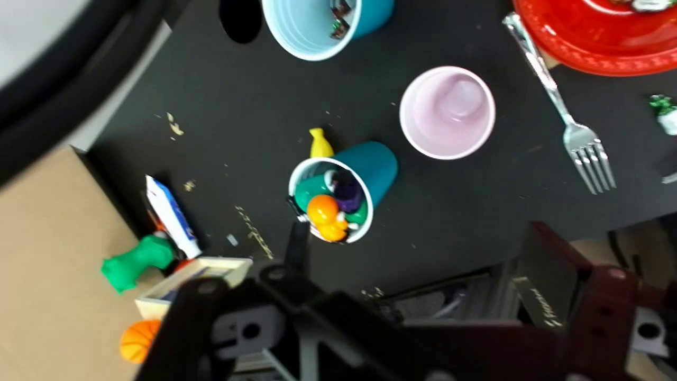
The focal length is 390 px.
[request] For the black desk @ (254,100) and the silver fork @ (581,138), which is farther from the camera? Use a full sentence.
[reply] As for the black desk @ (254,100) and the silver fork @ (581,138), the farther away is the black desk.
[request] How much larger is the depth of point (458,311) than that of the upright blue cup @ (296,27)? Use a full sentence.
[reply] Along the optical axis, point (458,311) is offset behind the upright blue cup @ (296,27) by 233 mm.
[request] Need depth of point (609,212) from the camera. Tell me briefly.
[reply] From the lens, point (609,212) is about 390 mm away.
